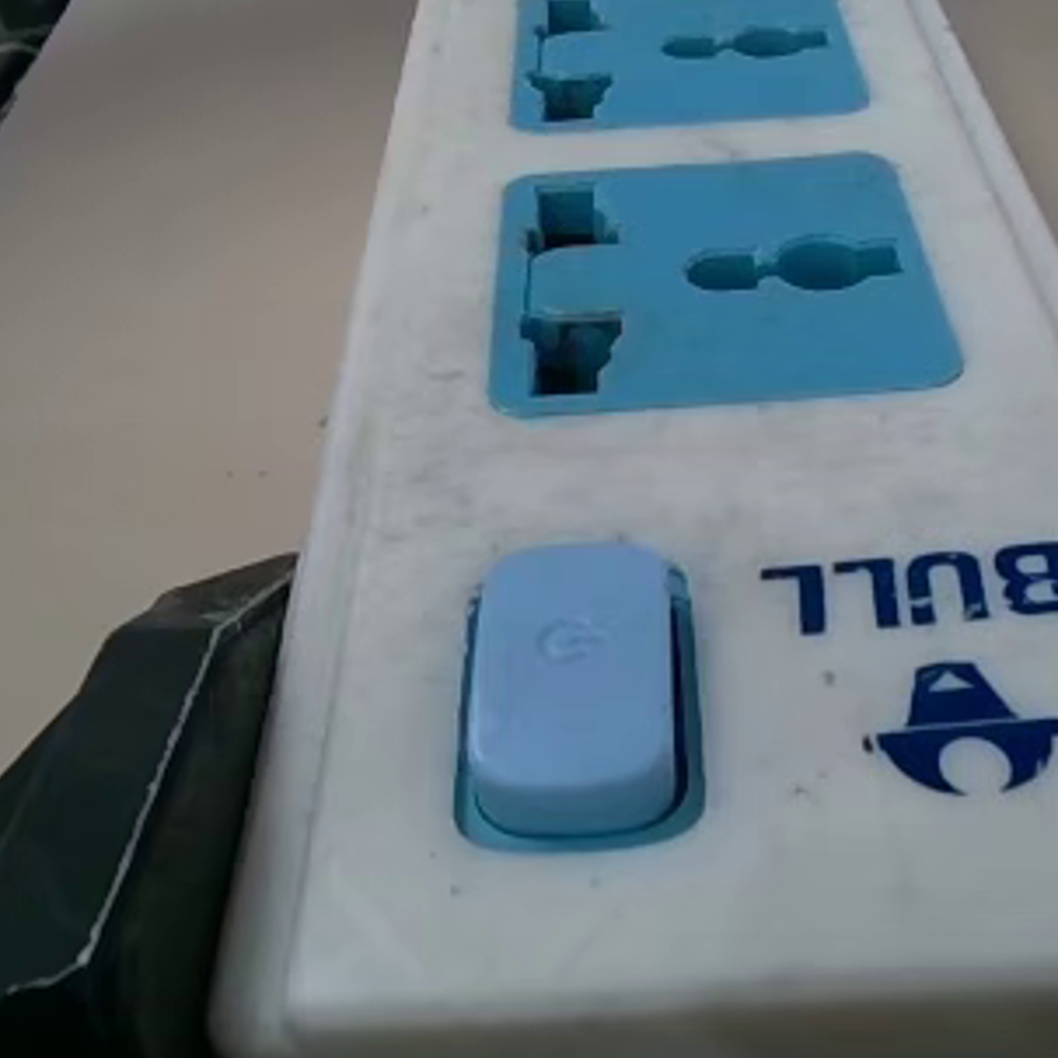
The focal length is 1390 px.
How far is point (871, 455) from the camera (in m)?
0.09
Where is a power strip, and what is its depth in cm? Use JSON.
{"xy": [790, 776], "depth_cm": 6.9}
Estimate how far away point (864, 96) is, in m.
0.13
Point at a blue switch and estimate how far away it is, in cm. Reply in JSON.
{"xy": [570, 748], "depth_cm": 6.8}
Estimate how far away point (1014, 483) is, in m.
0.08
